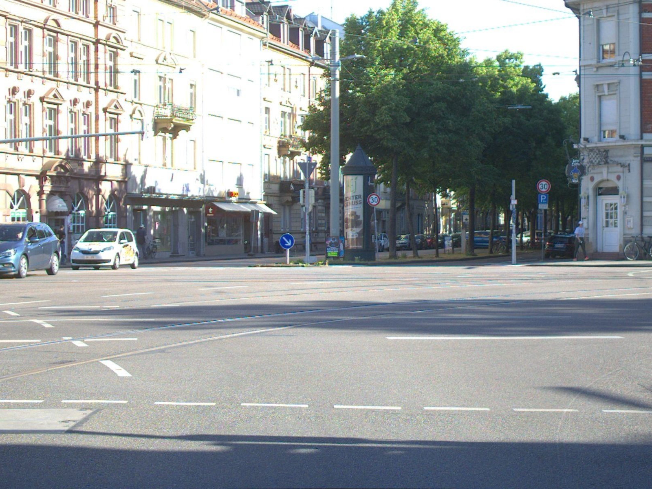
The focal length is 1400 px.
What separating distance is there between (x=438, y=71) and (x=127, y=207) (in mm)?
18473

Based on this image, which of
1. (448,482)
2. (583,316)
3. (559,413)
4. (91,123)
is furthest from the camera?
(91,123)

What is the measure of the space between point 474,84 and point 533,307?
47511 mm

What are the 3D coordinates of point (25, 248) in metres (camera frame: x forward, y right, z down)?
(35.99, -7.74, 0.10)

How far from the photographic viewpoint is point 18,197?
211 feet

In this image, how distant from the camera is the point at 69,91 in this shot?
6907 cm

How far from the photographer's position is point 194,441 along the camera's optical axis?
9.19m

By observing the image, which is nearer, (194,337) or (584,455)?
(584,455)

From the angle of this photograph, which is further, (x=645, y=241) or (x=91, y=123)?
(x=91, y=123)

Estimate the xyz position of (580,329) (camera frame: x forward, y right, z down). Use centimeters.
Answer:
(1858, 339, 113)

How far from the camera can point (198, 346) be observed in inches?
625

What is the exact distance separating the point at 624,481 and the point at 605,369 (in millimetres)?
5729

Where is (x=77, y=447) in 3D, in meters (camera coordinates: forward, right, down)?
(8.78, -1.56, 1.26)

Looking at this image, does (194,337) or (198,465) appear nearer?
(198,465)

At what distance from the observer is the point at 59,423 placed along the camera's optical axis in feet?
32.3

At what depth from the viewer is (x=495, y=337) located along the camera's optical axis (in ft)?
57.1

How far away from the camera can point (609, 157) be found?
59.0 meters

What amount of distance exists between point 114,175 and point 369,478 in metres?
66.6

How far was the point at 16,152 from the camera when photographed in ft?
211

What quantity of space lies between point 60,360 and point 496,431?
5.85 meters

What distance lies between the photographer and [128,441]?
355 inches

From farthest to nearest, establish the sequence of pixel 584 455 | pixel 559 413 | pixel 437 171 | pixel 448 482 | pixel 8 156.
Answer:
pixel 437 171 → pixel 8 156 → pixel 559 413 → pixel 584 455 → pixel 448 482

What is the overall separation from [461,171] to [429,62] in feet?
41.2
